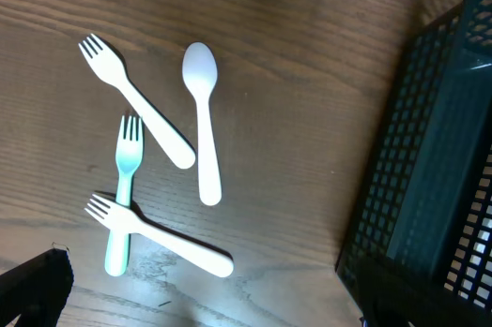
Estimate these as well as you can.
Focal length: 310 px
### Does the black basket at x=428, y=220 appear somewhere other than left of the photo's centre?
yes

### Which way should the black basket at x=428, y=220 slide to reach the farther side edge of the photo, right or left?
left

